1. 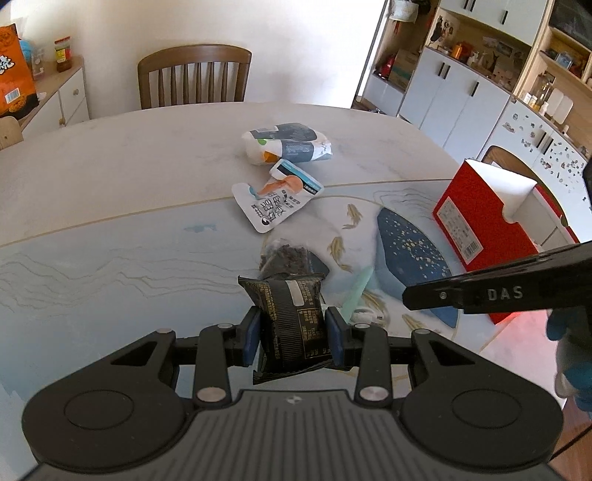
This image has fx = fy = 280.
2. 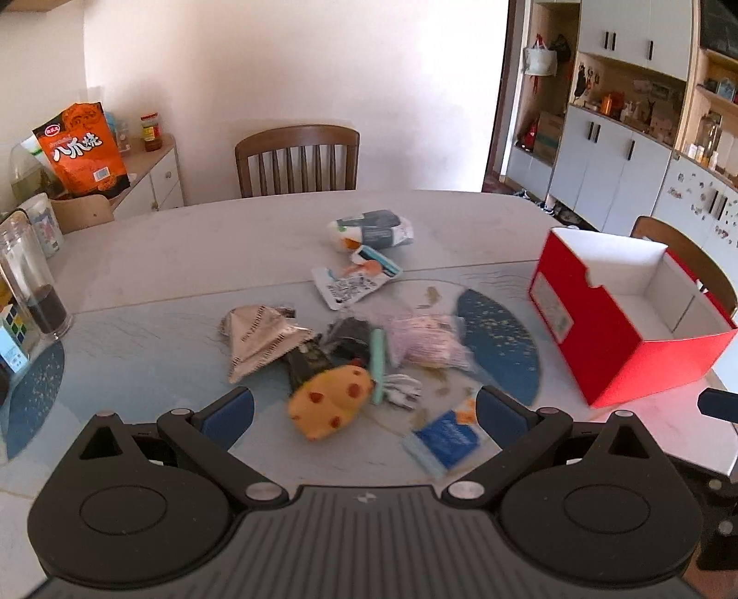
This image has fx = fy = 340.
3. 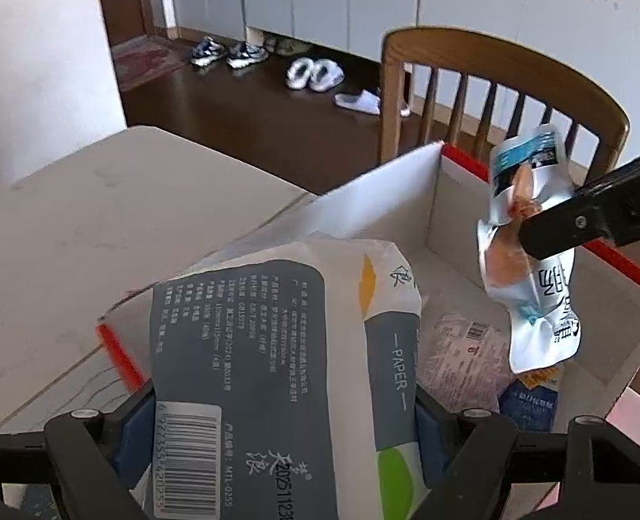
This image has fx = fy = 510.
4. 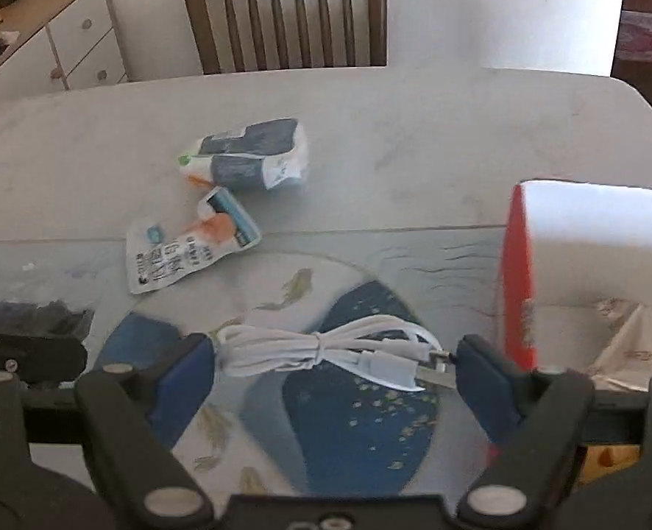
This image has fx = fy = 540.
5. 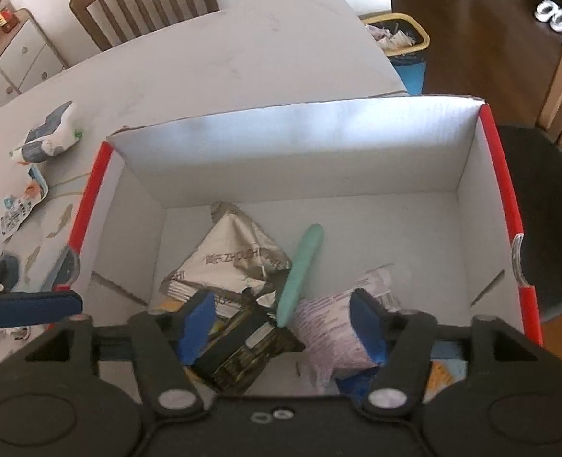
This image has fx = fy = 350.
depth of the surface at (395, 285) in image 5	24.4 centimeters
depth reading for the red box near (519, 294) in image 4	27.7 centimeters
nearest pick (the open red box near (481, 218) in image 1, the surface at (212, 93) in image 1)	the open red box near (481, 218) in image 1
